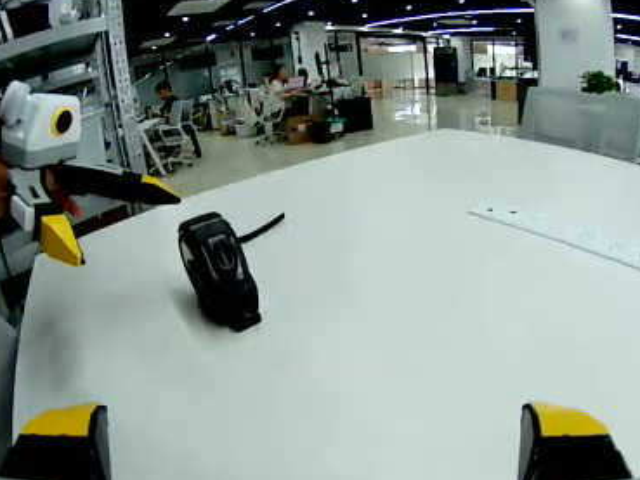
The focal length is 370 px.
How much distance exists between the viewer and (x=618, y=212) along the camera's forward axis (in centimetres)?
42.9

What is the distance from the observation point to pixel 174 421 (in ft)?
0.701

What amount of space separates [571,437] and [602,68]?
5483mm

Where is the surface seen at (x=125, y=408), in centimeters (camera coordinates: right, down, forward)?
(-14.4, 12.5, 22.4)

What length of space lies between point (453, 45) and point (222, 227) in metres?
6.434

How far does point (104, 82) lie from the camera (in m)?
1.273

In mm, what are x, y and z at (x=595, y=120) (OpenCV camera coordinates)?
(884, -382, 882)

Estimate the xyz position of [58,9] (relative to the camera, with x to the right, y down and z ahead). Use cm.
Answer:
(-85.2, -75.2, 78.3)

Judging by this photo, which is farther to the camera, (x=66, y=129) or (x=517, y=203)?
(x=517, y=203)

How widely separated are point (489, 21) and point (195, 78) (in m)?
5.138

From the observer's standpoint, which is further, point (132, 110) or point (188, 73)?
point (188, 73)

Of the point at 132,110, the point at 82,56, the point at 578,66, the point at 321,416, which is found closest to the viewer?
the point at 321,416

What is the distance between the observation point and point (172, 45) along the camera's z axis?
525.3cm

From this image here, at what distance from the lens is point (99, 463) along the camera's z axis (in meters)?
0.074

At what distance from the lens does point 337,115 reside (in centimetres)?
482.5

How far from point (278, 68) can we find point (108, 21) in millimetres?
5202

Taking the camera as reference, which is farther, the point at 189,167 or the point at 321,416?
the point at 189,167

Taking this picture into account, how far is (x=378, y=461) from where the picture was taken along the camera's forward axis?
179 mm

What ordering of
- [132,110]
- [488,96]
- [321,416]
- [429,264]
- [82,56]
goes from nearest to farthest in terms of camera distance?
[321,416] < [429,264] < [132,110] < [82,56] < [488,96]

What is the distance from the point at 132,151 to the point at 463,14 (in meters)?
6.177

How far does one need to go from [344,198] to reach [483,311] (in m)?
0.329

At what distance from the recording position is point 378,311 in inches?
12.20

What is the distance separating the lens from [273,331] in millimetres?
298
